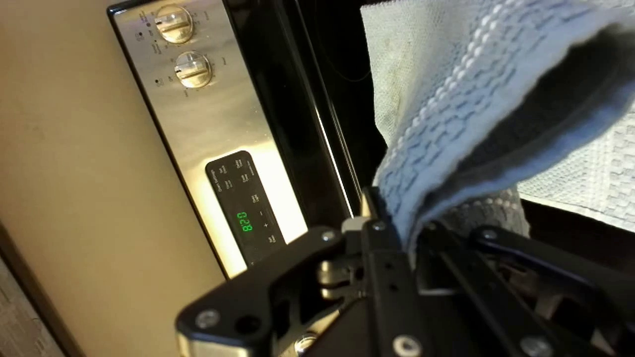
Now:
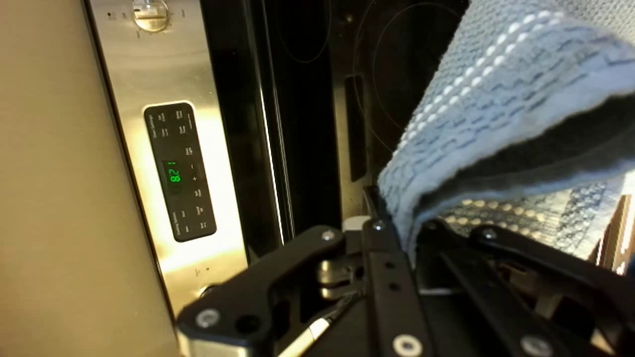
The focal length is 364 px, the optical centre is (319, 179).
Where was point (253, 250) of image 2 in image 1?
hidden
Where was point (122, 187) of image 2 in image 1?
[201, 242]
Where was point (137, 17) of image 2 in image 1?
[182, 77]
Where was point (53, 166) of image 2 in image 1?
[137, 234]
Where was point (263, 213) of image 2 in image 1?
hidden
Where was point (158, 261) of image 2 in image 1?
hidden
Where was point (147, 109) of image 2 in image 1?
[207, 164]
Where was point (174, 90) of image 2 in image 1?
[229, 141]
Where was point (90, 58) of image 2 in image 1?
[150, 125]
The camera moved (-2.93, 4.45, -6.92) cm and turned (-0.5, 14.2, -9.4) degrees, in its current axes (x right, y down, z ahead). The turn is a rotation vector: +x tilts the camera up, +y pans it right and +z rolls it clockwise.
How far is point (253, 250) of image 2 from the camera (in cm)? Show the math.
Same point in image 1: hidden, so can't triangulate
Depth by eye: about 76.9 cm
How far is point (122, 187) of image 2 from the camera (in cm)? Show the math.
Same point in image 1: (201, 242)
Lens distortion: small
Without the rotation = (201, 242) rotated by (0.5, -14.2, 9.4) degrees = (81, 216)
Shift in x = 81 - 122 = -41 px
Pixels from centre = 81 - 319 = -238 px
Depth = (focal length * move right - pixels from centre * move ahead) / shift = (364 * (-2.93) - (-238) * (-6.92)) / (-41) = (-1066.52 - 1646.96) / (-41) = -2713.48 / (-41) = 66.2 cm
